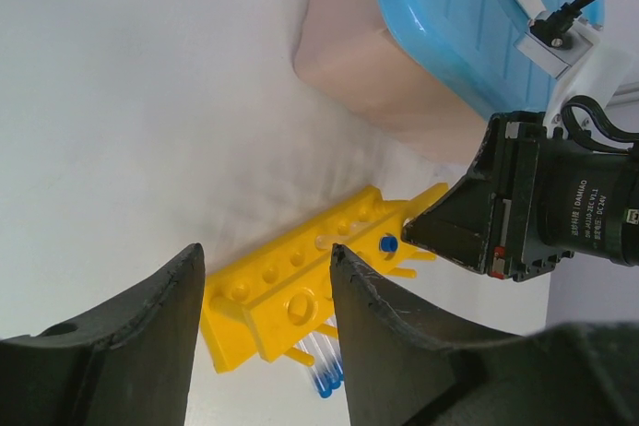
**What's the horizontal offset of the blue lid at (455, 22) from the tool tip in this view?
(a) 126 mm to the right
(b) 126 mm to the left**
(a) 126 mm to the right

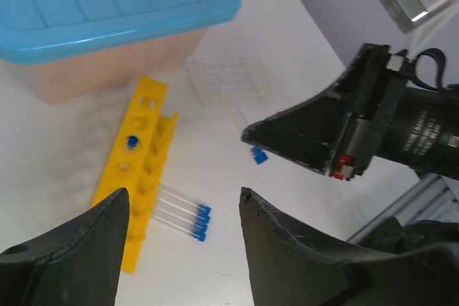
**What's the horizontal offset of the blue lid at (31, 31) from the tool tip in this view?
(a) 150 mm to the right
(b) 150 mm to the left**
(b) 150 mm to the left

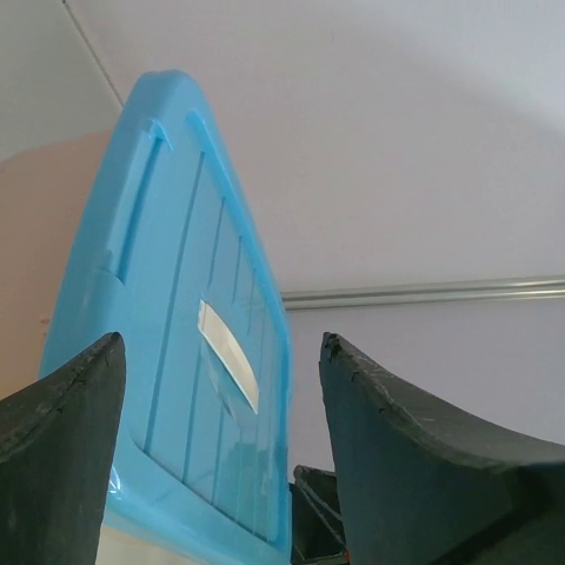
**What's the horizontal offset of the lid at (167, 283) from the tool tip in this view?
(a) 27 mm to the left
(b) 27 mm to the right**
(a) 27 mm to the left

